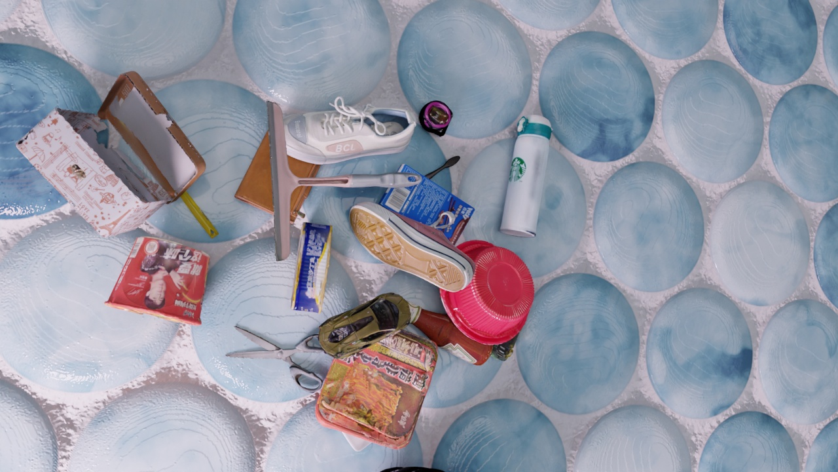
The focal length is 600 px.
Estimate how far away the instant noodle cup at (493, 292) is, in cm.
105.9
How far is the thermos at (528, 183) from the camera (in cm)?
112.0
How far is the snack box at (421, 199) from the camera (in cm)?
107.3
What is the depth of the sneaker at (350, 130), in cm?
100.3
